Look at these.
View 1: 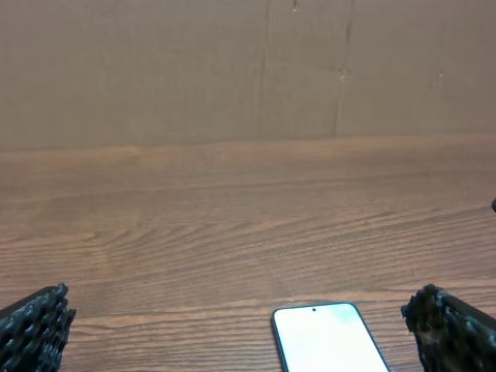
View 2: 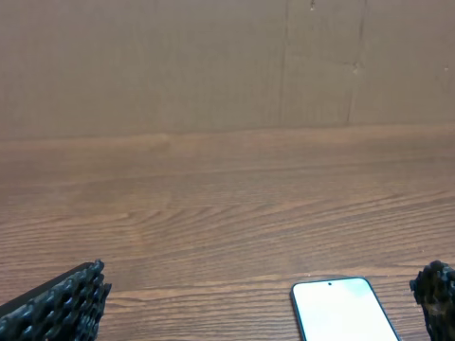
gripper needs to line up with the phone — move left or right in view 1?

right

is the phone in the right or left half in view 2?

right

